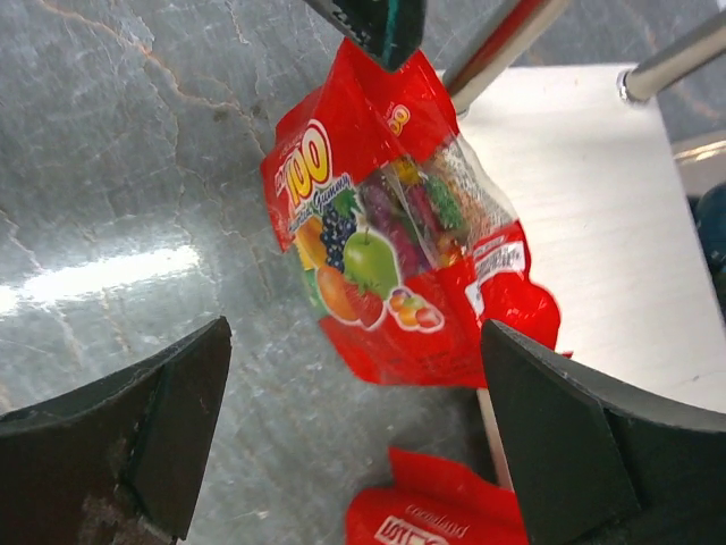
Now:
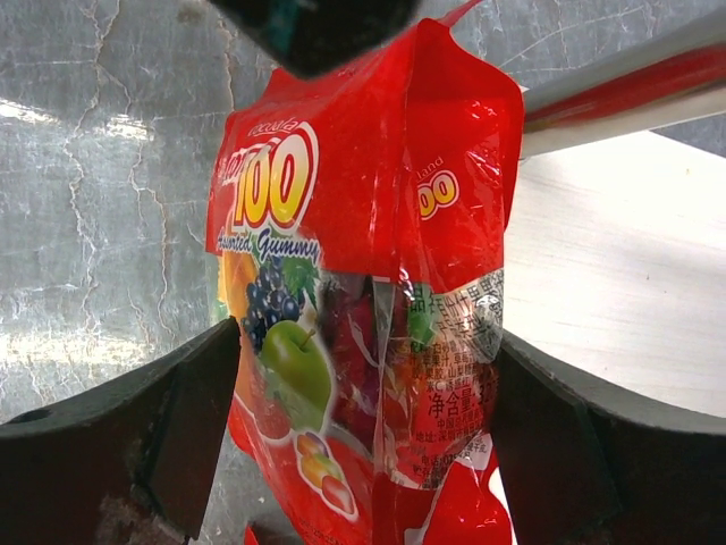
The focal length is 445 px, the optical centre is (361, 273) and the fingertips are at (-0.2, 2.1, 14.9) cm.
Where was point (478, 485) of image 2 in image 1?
[523, 280]
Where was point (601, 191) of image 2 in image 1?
[524, 113]
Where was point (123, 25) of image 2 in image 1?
[184, 136]
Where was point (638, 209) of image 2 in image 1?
[553, 116]
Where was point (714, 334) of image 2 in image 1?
[650, 178]
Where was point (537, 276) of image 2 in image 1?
[509, 180]
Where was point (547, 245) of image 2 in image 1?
[506, 159]
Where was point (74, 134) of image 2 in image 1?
[177, 213]
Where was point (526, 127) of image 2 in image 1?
[457, 87]
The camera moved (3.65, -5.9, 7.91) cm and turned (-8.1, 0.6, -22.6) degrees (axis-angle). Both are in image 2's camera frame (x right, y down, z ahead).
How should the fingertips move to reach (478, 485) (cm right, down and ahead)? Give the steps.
In image 1: (523, 280)
Lens distortion: small
Without the rotation = (523, 280) rotated by (8.1, -0.6, 22.6) degrees = (515, 279)
Shift in y = 279 - 485 = -206 px
Pixels from centre = 279 - 273 = 6 px
Depth = (focal length * move down - pixels from centre * move ahead) / shift = (445 * (-5.9) - 6 * 7.91) / (-206) = (-2625.5 - 47.46) / (-206) = -2672.96 / (-206) = 13.0 cm
Right of the camera = (x - centre x) * depth / focal length = (478 - 361) * 13.0 / 445 = 3.4 cm
Down from the camera = (y - centre y) * depth / focal length = (485 - 273) * 13.0 / 445 = 6.2 cm
From the fingertips = (right, down, depth) - fingertips = (3.4, 6.2, 13.0) - (-0.2, 2.1, 14.9) = (3.6, 4.1, -1.9) cm
Between the fingers? maybe
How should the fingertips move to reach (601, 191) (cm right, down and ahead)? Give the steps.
In image 1: (524, 113)
Lens distortion: small
Without the rotation = (524, 113) rotated by (8.1, -0.6, 22.6) degrees = (591, 120)
Shift in y = 120 - 191 = -71 px
Pixels from centre = 120 - 273 = -153 px
Depth = (focal length * move down - pixels from centre * move ahead) / shift = (445 * (-5.9) - (-153) * 7.91) / (-71) = (-2625.5 - (-1210.23)) / (-71) = -1415.27 / (-71) = 19.9 cm
Right of the camera = (x - centre x) * depth / focal length = (601 - 361) * 19.9 / 445 = 10.7 cm
Down from the camera = (y - centre y) * depth / focal length = (191 - 273) * 19.9 / 445 = -3.7 cm
From the fingertips = (right, down, depth) - fingertips = (10.7, -3.7, 19.9) - (-0.2, 2.1, 14.9) = (10.9, -5.8, 5.0) cm
Between the fingers? no
